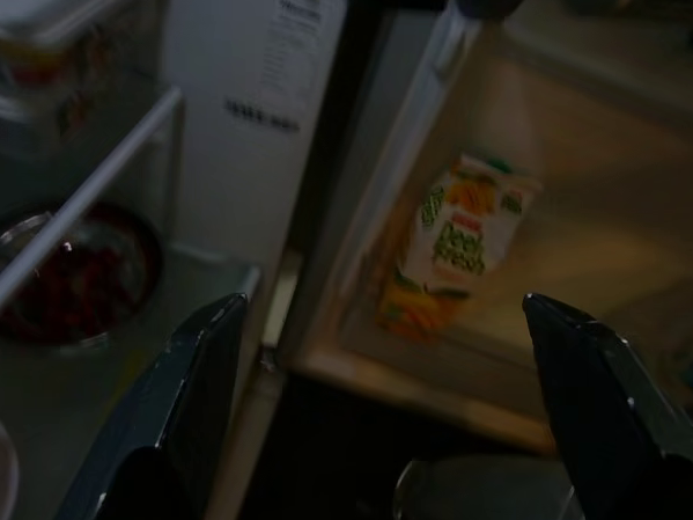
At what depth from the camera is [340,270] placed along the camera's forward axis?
0.532 m

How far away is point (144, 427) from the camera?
6.9 cm

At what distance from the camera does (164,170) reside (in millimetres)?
486

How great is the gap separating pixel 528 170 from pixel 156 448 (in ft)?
1.328

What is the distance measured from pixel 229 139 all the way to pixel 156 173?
0.097 m

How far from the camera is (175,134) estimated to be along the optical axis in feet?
1.481

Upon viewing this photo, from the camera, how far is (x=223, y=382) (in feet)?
0.308

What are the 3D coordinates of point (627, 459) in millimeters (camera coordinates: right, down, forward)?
(43, 31, 71)

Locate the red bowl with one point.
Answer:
(73, 285)

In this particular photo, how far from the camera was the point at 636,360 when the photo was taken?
7.8cm

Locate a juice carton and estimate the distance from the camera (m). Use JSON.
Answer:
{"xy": [455, 246], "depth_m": 0.446}

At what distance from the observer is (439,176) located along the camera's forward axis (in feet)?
1.403

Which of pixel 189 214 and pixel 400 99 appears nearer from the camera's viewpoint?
pixel 400 99

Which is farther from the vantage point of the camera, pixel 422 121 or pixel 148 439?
pixel 422 121

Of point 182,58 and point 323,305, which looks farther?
point 323,305

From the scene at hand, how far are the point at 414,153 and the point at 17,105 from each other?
0.953 feet

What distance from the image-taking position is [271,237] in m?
0.531

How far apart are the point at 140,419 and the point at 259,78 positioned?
1.239 feet

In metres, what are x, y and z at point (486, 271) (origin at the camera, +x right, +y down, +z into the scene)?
(0.139, 0.011, 0.466)
